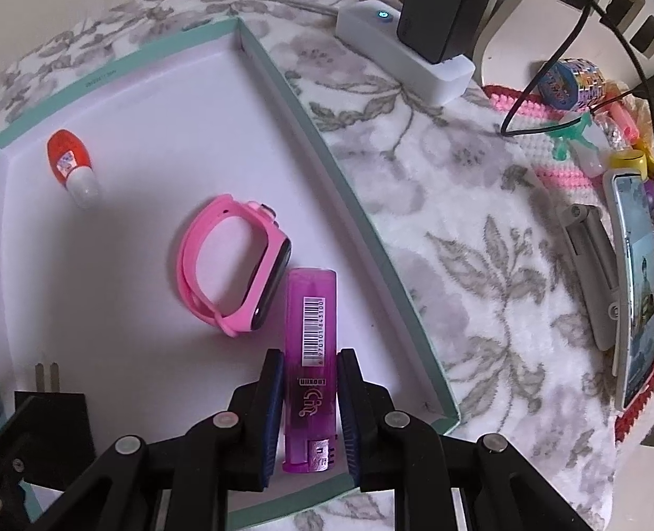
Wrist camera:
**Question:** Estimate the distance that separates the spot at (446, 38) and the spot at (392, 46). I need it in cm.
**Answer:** The distance is about 4.8 cm.

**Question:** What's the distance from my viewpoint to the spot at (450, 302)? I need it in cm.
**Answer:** 16.5 cm.

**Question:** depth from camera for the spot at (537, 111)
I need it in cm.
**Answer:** Maybe 24.7 cm.

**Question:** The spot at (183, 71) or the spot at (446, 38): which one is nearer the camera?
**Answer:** The spot at (446, 38) is in front.

